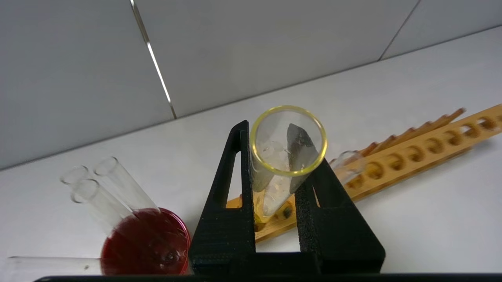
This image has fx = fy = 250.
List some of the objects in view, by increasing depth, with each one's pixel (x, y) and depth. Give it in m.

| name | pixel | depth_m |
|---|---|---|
| red cup | [149, 241] | 0.265 |
| wooden test tube rack | [395, 159] | 0.302 |

